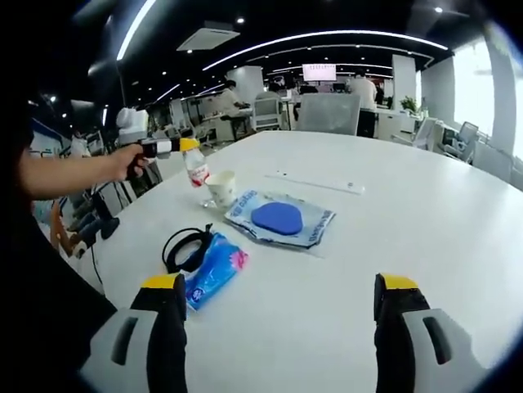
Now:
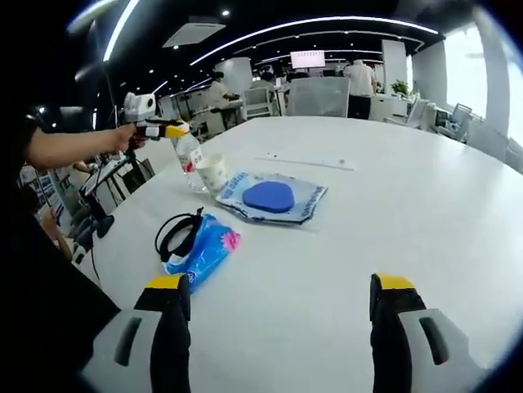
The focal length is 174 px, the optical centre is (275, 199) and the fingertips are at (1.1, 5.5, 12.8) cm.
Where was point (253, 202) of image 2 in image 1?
[262, 223]
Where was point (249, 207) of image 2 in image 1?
[258, 227]
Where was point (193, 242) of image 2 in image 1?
[202, 260]
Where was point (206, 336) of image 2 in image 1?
[210, 350]
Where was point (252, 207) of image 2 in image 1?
[261, 228]
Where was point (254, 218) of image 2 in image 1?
[263, 239]
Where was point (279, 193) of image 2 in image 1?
[288, 216]
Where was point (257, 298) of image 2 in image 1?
[262, 318]
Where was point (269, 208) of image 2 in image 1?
[278, 230]
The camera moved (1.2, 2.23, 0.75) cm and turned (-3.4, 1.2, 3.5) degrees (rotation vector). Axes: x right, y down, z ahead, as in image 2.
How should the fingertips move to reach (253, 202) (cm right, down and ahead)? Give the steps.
Same point in image 1: (262, 223)
Lens distortion: small
Without the rotation = (262, 223) rotated by (3.4, -1.2, -3.5) degrees = (260, 213)
Disparity in y = 213 - 202 = 11 px
Pixels from centre = 213 - 199 = 14 px
Depth = (focal length * move down - pixels from centre * move ahead) / disparity = (174 * 2.23 - 14 * 0.75) / 11 = (388.02 - 10.5) / 11 = 377.52 / 11 = 34.3 cm
Right of the camera = (x - centre x) * depth / focal length = (253 - 275) * 34.3 / 174 = -4.3 cm
Down from the camera = (y - centre y) * depth / focal length = (202 - 199) * 34.3 / 174 = 0.6 cm
Offset = (right, down, depth) - fingertips = (-4.3, 0.6, 34.3) - (1.1, 5.5, 12.8) = (-5.4, -4.9, 21.5) cm
Between the fingers? no
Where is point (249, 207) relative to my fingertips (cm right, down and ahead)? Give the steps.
Same point in image 1: (258, 227)
Lens distortion: small
Without the rotation = (258, 227) rotated by (3.4, -1.2, -3.5) degrees = (256, 218)
Disparity in y = 218 - 207 = 11 px
Pixels from centre = 218 - 199 = 19 px
Depth = (focal length * move down - pixels from centre * move ahead) / disparity = (174 * 2.23 - 19 * 0.75) / 11 = (388.02 - 14.25) / 11 = 373.77 / 11 = 34.0 cm
Right of the camera = (x - centre x) * depth / focal length = (249 - 275) * 34.0 / 174 = -5.1 cm
Down from the camera = (y - centre y) * depth / focal length = (207 - 199) * 34.0 / 174 = 1.6 cm
Offset = (right, down, depth) - fingertips = (-5.1, 1.6, 34.0) - (1.1, 5.5, 12.8) = (-6.2, -3.9, 21.2) cm
Between the fingers? no
